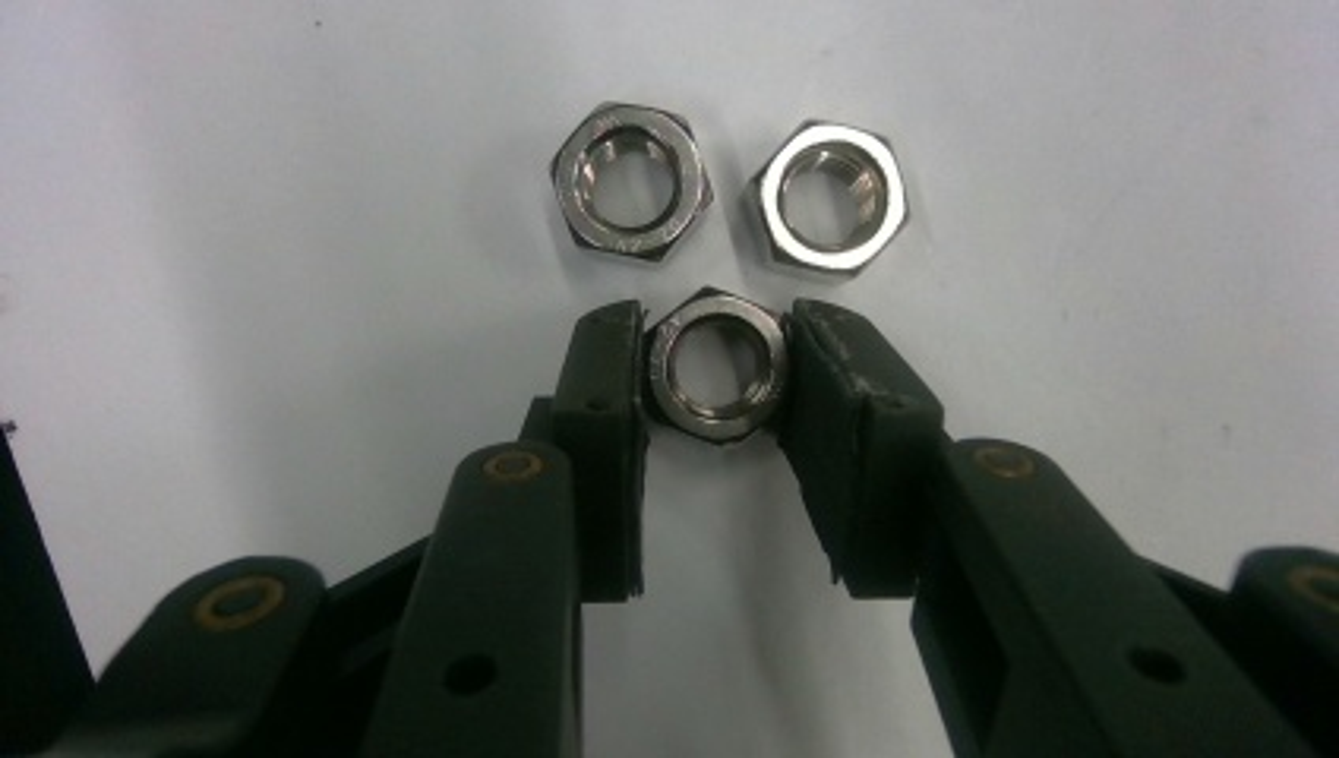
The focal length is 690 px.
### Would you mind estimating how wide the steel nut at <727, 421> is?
The steel nut at <727, 421> is roughly 1.8 centimeters across.

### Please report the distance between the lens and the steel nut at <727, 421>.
Looking through the camera, the steel nut at <727, 421> is about 8.9 centimeters away.

